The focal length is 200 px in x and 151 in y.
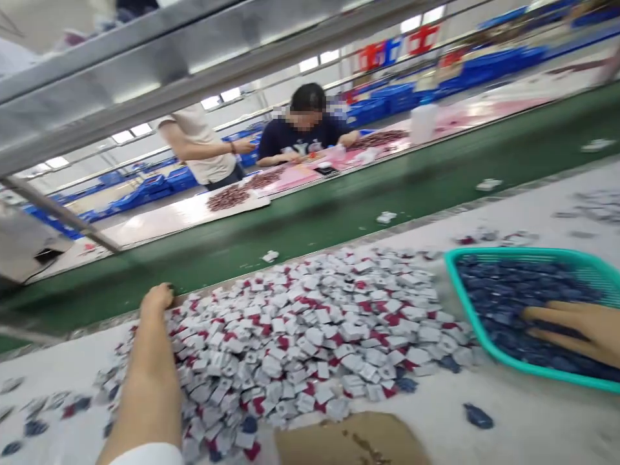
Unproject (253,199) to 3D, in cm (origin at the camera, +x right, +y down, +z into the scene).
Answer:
(-23.6, -18.5, 83.0)

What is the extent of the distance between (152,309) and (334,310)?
34.3 cm

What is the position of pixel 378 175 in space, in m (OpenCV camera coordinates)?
(0.227, -0.269, 0.826)

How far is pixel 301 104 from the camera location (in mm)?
948

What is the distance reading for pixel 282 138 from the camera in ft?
3.769

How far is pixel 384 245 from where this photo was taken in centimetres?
50.5

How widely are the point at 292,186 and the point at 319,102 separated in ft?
1.755

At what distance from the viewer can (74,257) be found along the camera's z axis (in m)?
0.753

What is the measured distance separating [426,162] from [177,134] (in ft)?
3.349

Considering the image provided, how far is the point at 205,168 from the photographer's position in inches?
44.09

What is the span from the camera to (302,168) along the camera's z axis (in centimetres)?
102.6

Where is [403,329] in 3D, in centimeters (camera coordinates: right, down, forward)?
(12.0, 17.4, 31.9)

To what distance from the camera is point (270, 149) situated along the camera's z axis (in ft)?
3.760

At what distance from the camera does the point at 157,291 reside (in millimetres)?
408

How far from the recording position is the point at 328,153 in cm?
103.0

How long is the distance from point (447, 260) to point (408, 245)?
90mm
